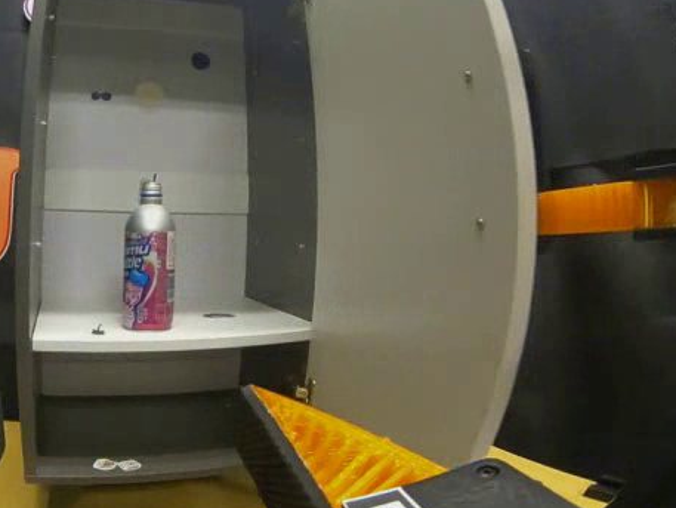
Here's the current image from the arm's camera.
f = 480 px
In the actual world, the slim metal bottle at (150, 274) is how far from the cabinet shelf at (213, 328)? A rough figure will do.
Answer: About 0.11 m
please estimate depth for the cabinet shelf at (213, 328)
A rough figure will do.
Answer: About 0.55 m
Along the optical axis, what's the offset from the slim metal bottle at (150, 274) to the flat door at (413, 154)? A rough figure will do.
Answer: About -0.07 m
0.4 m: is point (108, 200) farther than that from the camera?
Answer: Yes
